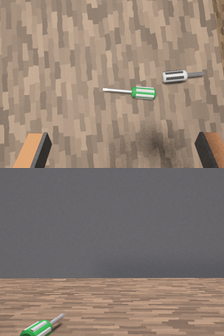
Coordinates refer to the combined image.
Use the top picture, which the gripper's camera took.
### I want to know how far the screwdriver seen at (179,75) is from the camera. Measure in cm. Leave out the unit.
39.8

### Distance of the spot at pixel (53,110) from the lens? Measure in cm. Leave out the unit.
43.2

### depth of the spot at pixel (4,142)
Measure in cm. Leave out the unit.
43.3

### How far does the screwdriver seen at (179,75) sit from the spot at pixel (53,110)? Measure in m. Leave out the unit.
0.300

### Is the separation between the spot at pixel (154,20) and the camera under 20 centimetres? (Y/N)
N

